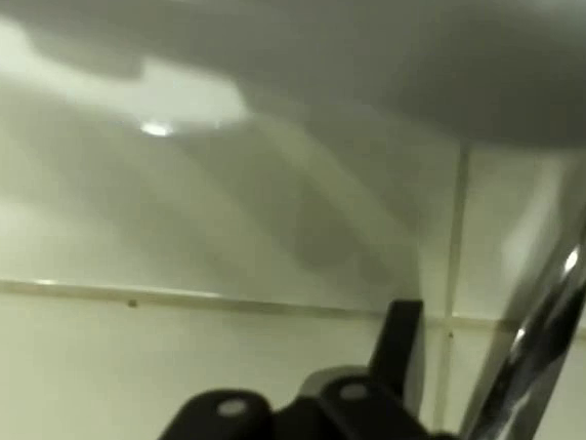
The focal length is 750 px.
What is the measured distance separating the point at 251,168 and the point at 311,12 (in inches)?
1.44

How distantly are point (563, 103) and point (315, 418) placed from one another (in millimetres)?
103

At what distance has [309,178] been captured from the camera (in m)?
0.167

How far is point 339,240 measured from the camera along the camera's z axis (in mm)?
167

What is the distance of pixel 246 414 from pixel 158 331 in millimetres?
60

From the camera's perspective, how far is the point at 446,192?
0.556 feet

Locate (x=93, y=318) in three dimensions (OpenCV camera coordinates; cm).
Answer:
(-4.0, 2.1, 16.3)

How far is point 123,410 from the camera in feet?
0.533

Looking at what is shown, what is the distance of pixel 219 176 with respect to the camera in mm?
166

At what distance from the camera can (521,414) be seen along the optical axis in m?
0.169

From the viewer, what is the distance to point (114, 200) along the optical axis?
0.164 meters

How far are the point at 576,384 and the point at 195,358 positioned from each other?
8.9 cm

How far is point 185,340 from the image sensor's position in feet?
0.539

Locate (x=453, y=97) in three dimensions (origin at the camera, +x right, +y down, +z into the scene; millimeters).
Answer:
(37, -28, 170)

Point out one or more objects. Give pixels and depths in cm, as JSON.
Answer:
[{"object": "fork", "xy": [572, 269], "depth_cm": 17.1}]
